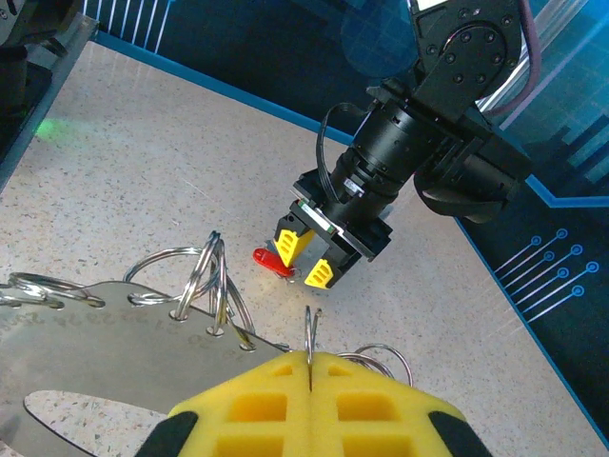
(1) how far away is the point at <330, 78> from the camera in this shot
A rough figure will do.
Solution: I'd estimate 73cm.
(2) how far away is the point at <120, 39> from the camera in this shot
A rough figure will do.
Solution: I'd estimate 61cm.
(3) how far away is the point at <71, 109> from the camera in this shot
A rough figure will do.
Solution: I'd estimate 41cm.
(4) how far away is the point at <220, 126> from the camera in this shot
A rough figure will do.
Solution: I'd estimate 55cm.
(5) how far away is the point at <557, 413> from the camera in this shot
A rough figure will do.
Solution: I'd estimate 48cm.
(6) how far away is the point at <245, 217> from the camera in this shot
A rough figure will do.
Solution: I'd estimate 44cm.
